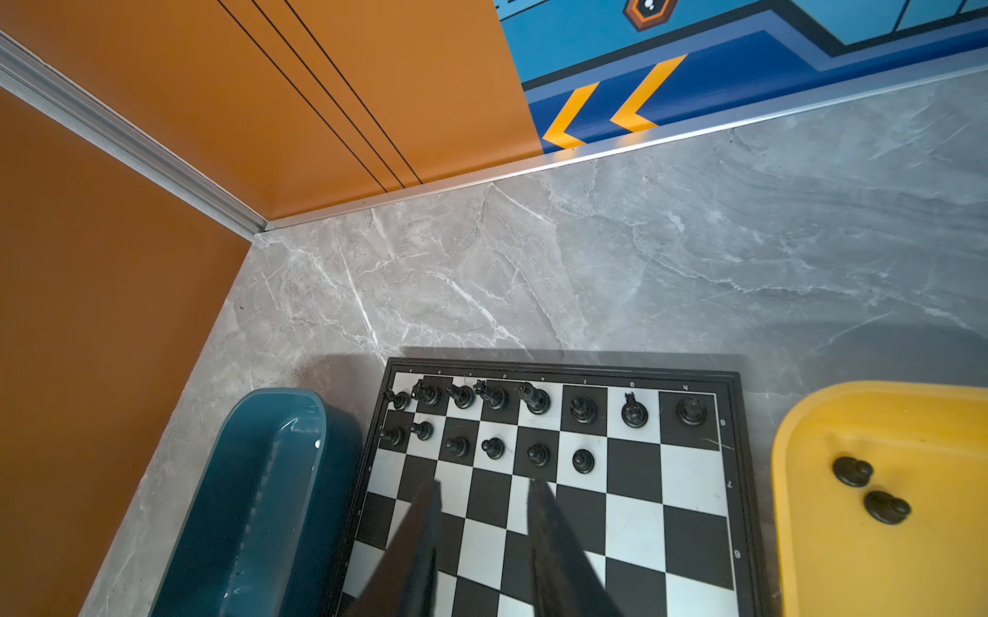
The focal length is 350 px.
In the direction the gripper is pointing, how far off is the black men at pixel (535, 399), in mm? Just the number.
143
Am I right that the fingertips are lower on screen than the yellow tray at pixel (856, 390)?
Yes.
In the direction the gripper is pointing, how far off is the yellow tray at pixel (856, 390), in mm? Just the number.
75
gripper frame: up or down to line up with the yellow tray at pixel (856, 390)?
down
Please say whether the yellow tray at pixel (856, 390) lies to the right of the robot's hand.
Yes.
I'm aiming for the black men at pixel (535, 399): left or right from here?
right
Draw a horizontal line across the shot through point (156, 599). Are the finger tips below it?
No.
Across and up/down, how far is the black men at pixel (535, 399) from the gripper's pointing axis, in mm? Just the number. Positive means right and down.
44, 97
